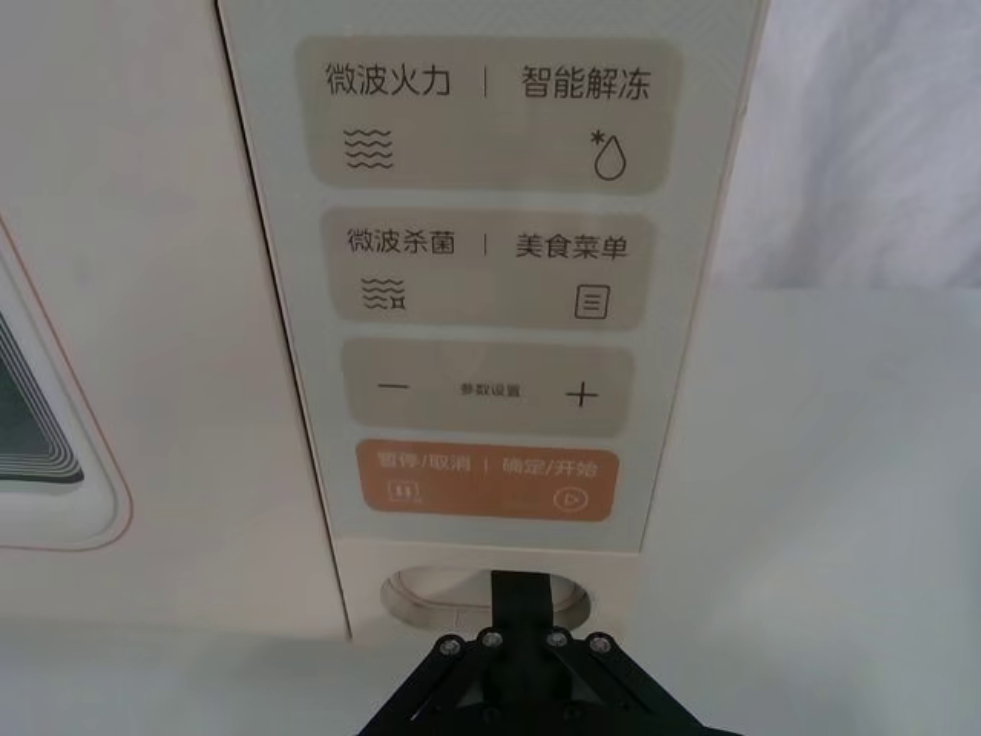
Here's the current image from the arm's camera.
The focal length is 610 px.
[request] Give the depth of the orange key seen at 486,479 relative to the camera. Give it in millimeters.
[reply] approx. 138 millimeters
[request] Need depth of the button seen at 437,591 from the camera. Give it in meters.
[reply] approx. 0.169 meters
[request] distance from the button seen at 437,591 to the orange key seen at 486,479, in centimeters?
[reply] approx. 5.0 centimeters
